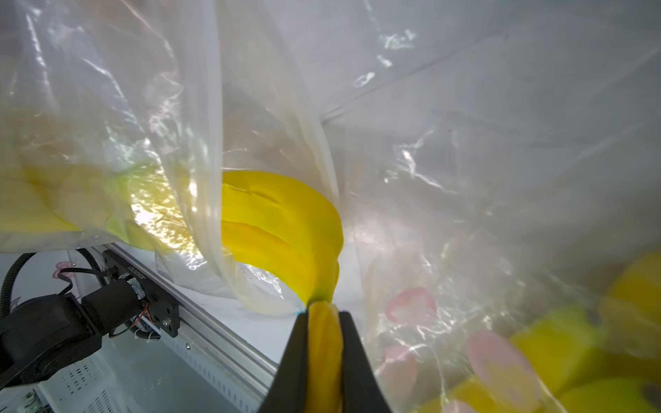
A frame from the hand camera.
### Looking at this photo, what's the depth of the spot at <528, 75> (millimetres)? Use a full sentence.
The distance from the camera to the spot at <528, 75> is 118 mm.

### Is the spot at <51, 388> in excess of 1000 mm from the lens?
Nope

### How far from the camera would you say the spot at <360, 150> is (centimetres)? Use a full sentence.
The spot at <360, 150> lies at roughly 16.4 cm from the camera.

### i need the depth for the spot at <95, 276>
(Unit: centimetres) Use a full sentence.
Along the camera's viewing axis, the spot at <95, 276> is 41.3 cm out.

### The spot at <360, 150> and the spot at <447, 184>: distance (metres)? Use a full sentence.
Going straight from the spot at <360, 150> to the spot at <447, 184> covers 0.059 m.

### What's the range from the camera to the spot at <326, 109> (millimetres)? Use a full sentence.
From where the picture was taken, the spot at <326, 109> is about 164 mm away.

